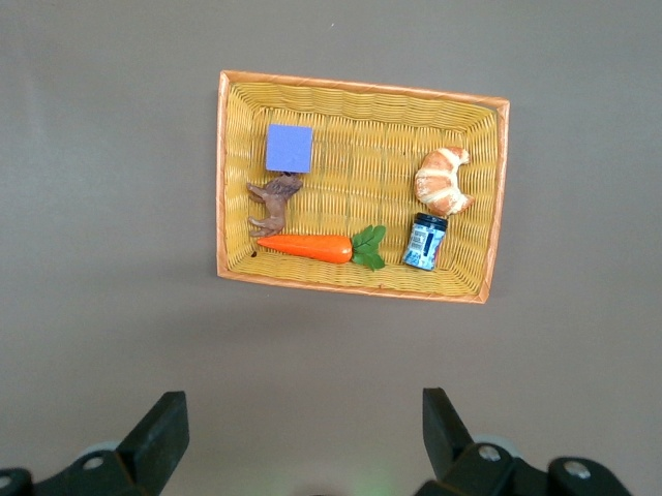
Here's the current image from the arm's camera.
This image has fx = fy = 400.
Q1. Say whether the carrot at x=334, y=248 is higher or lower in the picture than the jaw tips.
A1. higher

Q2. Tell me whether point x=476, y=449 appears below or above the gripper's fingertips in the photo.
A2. below

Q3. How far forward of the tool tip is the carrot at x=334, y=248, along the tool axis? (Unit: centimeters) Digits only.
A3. 43

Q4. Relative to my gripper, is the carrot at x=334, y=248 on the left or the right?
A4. right

